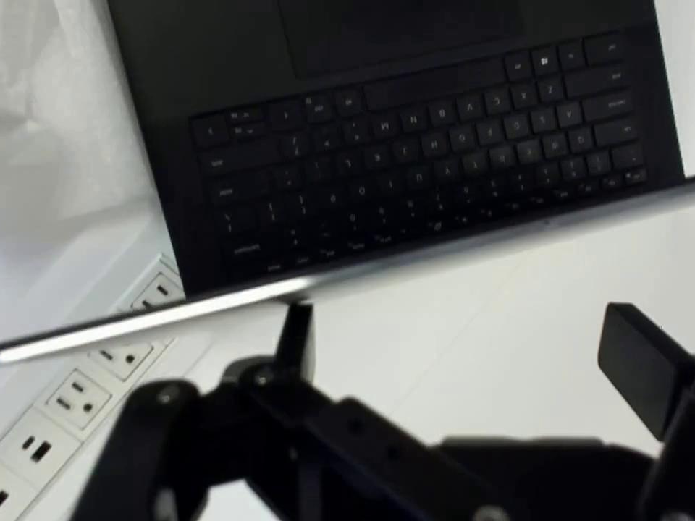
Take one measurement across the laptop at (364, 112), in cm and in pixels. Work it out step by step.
Real size ≈ 33.0 cm
Endpoints: (147, 150), (663, 60)
Size in the image = √((663 − 147)² + (150 − 60)²) = 524 px
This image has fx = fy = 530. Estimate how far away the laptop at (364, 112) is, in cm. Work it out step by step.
Depth = focal length × real size / size in the image = 530 × 33.0 / 524 = 33.4 cm
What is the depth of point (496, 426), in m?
0.361
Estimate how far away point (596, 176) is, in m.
0.347
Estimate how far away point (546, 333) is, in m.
0.363
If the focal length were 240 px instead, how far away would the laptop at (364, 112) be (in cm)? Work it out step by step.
Depth = focal length × real size / size in the image = 240 × 33.0 / 524 = 15.1 cm
